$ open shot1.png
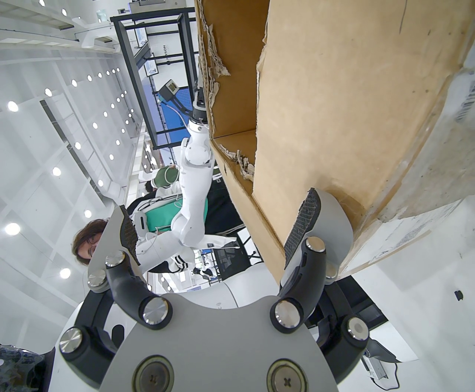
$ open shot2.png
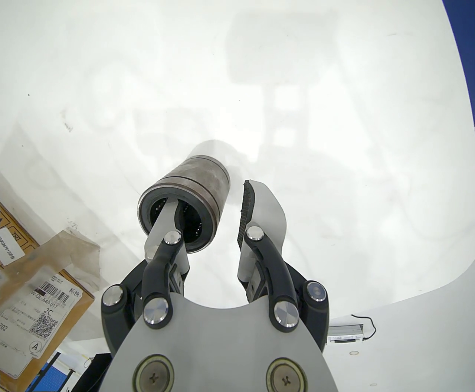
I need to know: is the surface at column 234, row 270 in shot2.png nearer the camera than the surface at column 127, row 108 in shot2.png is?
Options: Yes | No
No
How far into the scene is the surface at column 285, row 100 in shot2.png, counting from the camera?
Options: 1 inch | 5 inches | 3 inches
5 inches
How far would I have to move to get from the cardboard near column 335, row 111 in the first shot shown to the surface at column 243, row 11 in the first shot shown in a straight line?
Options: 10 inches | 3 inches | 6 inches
10 inches
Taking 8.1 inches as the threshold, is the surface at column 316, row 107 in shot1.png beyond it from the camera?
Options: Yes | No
No
